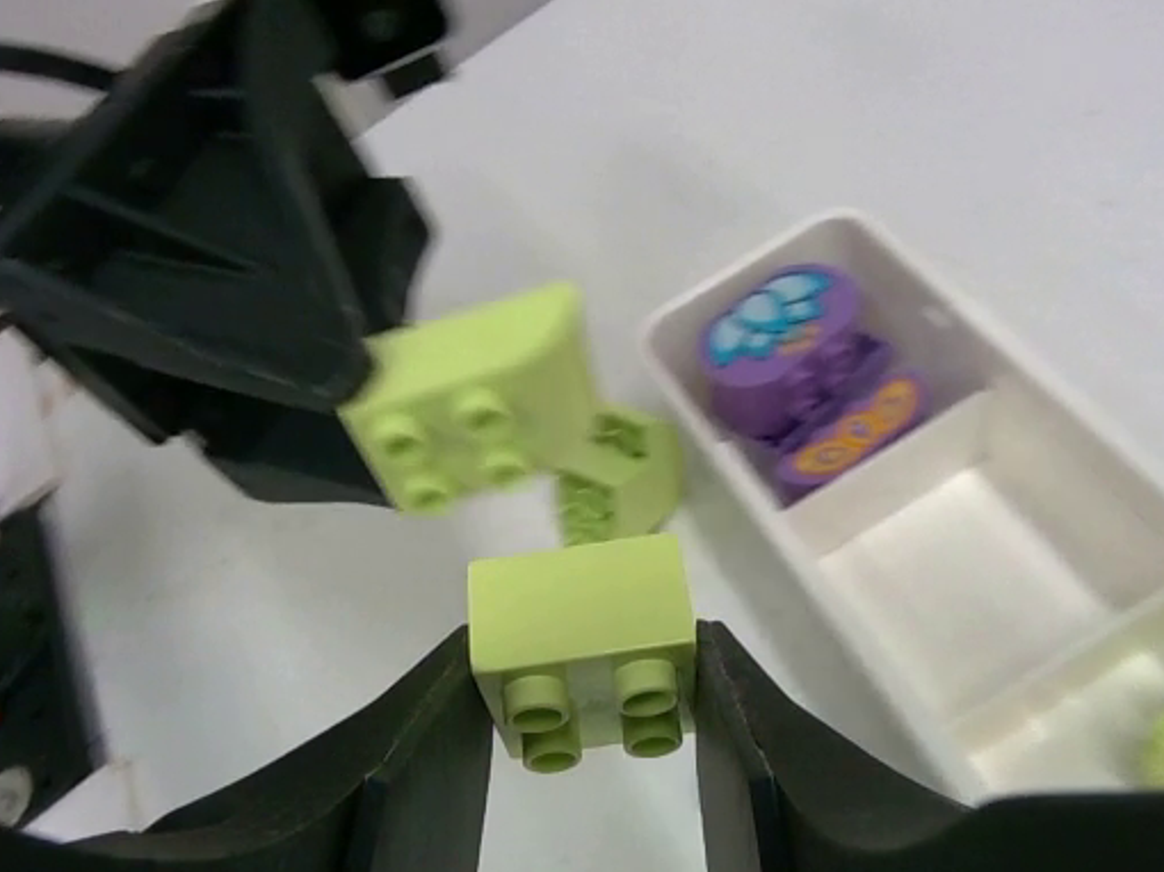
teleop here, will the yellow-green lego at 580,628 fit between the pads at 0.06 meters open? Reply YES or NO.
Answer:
YES.
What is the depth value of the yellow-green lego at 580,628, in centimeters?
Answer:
Looking through the camera, the yellow-green lego at 580,628 is about 13 centimeters away.
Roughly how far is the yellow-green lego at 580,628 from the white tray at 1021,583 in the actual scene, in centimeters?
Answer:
The straight-line distance between the yellow-green lego at 580,628 and the white tray at 1021,583 is 22 centimeters.
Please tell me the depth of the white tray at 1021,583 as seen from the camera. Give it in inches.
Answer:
The camera is separated from the white tray at 1021,583 by 12 inches.
